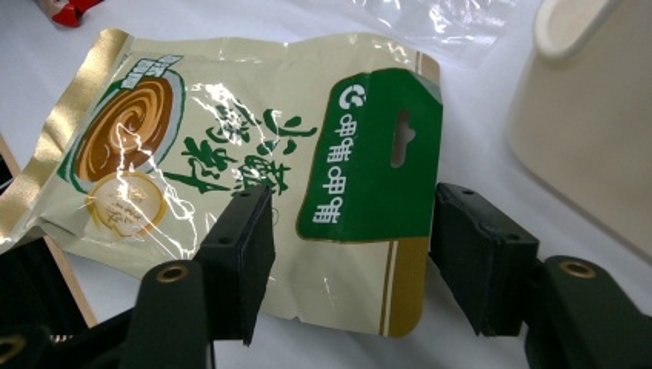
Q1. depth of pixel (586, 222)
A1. It's roughly 11.5 cm from the lens.

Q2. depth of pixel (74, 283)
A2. It's roughly 14.3 cm from the lens.

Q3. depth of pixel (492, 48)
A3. It's roughly 15.1 cm from the lens.

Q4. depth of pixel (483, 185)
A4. It's roughly 12.7 cm from the lens.

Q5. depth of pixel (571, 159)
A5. It's roughly 9.5 cm from the lens.

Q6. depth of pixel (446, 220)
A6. It's roughly 8.8 cm from the lens.

